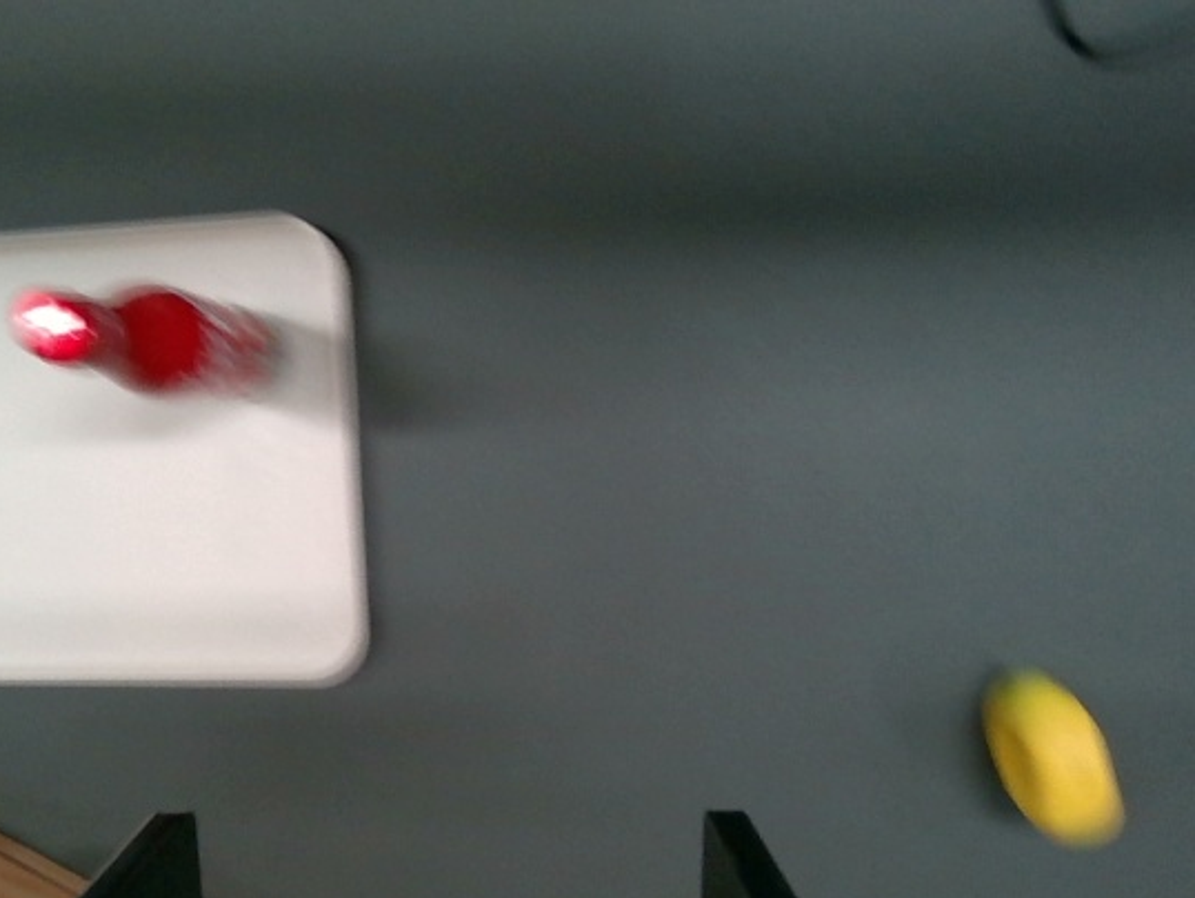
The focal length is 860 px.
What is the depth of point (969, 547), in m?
0.479
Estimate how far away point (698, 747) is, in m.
0.507
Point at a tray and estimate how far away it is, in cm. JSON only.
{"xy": [43, 534], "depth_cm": 52.7}
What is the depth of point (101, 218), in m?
0.500
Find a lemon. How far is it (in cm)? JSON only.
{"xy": [1051, 759], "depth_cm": 43.4}
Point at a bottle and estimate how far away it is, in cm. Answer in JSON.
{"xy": [145, 341], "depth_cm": 37.3}
